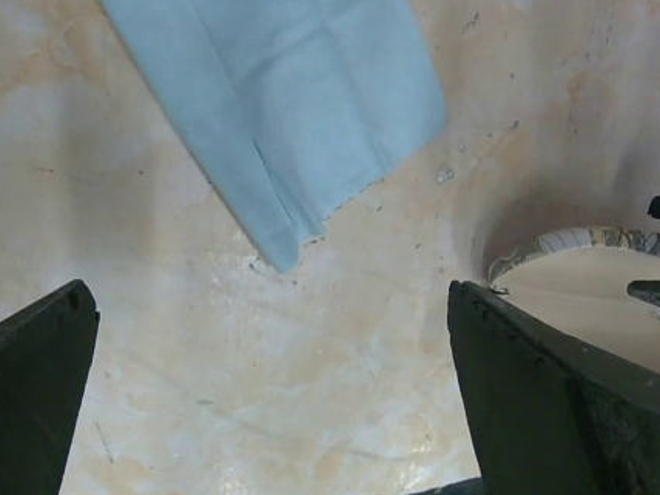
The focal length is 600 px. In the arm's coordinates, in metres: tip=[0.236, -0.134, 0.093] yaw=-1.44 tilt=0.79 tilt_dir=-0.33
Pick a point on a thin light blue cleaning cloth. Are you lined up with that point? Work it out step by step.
Thin light blue cleaning cloth: at (262, 17)
Where the gripper would land if lowered vertically: (184, 235)
Offset right in the image ~ 0.029 m
Offset up in the image ~ 0.078 m
Image right, in the arm's axes = (cos(yaw), sin(yaw)) = (cos(-1.44), sin(-1.44)) = (0.130, -0.991)
Image up, in the arm's axes = (-sin(yaw), cos(yaw)) = (0.991, 0.130)
Move = offset right * image right + offset up * image up = 0.029 * (0.130, -0.991) + 0.078 * (0.991, 0.130) = (0.081, -0.019) m
Goal = tip + move = (0.236, -0.134) + (0.081, -0.019) = (0.317, -0.153) m
Distance to move = sqrt(0.081**2 + (-0.019)**2) = 0.083 m
Lined up (within 0.02 m)? 0.083 >= 0.02, so no
